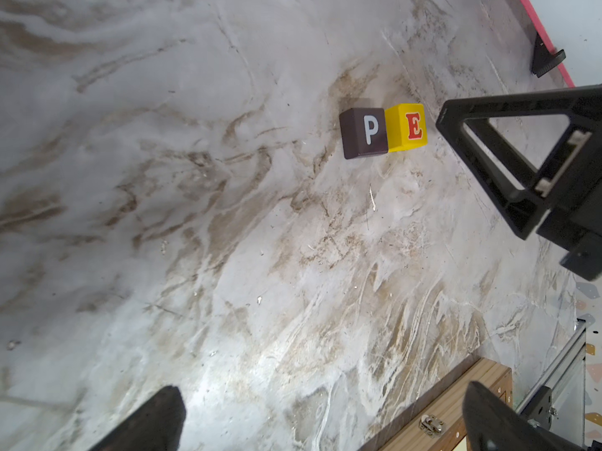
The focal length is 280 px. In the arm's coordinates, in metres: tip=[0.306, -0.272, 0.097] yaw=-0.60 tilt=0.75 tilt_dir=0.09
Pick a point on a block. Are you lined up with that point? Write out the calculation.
Block: at (407, 130)
Where the gripper would land if lowered vertically: (239, 329)
Error right in the image ≈ 0.116 m
Error up in the image ≈ 0.122 m
Image right, in the arm's axes = (cos(yaw), sin(yaw)) = (cos(-0.60), sin(-0.60)) = (0.825, -0.565)
Image up, in the arm's axes = (-sin(yaw), cos(yaw)) = (0.565, 0.825)
Move = error right × image right + error up × image up = 0.116 × (0.825, -0.565) + 0.122 × (0.565, 0.825) = (0.165, 0.035) m
Target = tip + move = (0.306, -0.272) + (0.165, 0.035) = (0.471, -0.237) m
Distance to move = √(0.165² + 0.035²) = 0.169 m
Lined up (within 0.02 m)? 0.169 ≥ 0.02, so no
